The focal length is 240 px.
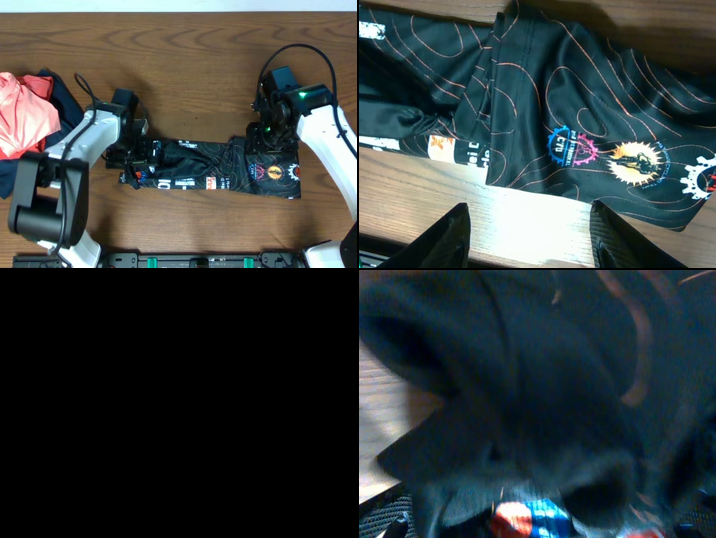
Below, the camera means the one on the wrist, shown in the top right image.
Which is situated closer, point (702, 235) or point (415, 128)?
point (415, 128)

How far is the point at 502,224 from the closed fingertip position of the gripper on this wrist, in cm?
19.6

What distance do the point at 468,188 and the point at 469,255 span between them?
0.112 metres

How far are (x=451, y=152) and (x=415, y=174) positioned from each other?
2.78 inches

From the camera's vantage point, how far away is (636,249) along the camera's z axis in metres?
0.062

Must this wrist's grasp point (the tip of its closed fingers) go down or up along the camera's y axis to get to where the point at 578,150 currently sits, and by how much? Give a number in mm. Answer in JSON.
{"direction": "up", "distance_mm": 22}

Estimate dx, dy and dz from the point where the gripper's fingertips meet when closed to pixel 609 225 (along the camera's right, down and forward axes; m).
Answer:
(0.026, -0.007, -0.021)

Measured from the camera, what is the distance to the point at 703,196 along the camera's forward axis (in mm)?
173

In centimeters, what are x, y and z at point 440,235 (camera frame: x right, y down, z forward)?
(-2.8, 2.9, 6.8)

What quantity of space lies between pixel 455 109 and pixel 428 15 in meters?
0.074

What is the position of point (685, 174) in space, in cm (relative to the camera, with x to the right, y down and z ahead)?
(10.1, 2.8, 16.8)

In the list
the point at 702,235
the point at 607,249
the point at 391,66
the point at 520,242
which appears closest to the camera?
the point at 607,249

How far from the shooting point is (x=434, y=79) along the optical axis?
0.620 feet

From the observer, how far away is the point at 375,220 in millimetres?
312

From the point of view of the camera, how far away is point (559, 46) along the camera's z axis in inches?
5.77

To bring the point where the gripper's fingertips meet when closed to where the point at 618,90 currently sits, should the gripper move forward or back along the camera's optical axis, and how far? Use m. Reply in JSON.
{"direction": "forward", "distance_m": 0.054}

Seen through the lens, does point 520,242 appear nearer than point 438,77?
No

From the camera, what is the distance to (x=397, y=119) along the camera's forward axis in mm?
195

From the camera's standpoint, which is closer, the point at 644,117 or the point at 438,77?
the point at 644,117

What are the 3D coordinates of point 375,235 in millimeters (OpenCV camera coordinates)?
(-227, 142, 327)

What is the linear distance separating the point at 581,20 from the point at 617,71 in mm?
50

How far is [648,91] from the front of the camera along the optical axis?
0.484ft

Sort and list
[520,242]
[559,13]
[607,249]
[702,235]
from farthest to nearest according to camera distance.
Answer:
[520,242]
[702,235]
[559,13]
[607,249]

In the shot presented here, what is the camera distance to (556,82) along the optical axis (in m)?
0.152

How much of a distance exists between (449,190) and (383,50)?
0.152 metres

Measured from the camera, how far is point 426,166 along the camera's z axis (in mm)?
253

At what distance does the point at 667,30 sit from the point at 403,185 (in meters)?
0.295
